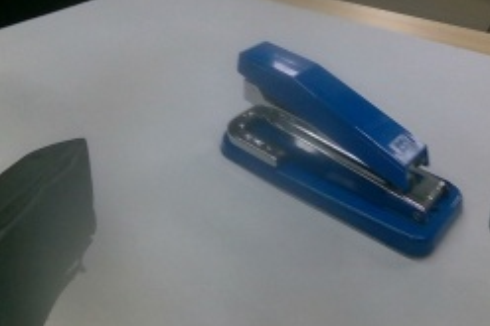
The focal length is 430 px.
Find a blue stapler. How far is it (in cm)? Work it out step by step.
Position in the image: (315, 141)
Edge pixels: (248, 97), (457, 214)
Span in the image = √((457 − 248)² + (214 − 97)²) = 240 px
Physical span ≈ 12.7 cm
Distance = focal length × physical span ÷ span in the image = 430 × 12.7 ÷ 240 = 22.8 cm
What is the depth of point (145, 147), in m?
0.272
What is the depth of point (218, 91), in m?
0.324
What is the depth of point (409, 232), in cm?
19.2
